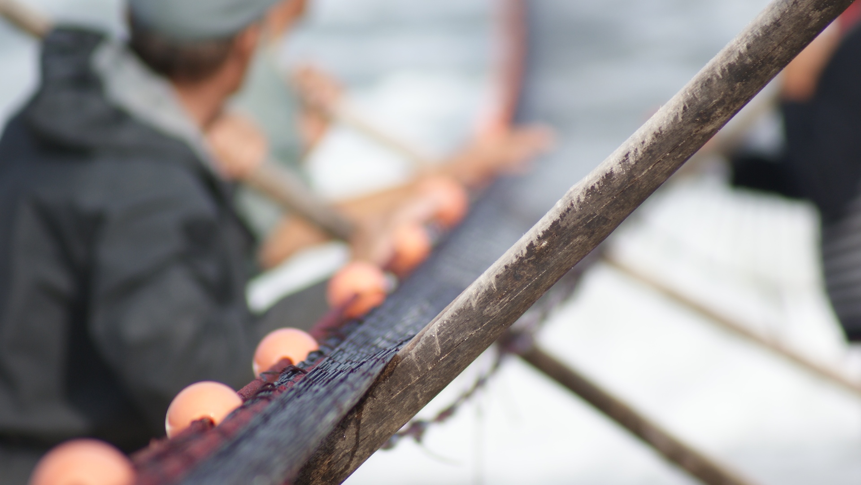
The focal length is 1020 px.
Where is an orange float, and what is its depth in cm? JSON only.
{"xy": [200, 406], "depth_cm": 133.0}
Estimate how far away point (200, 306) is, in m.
1.808
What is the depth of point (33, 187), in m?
1.879
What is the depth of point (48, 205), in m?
1.856
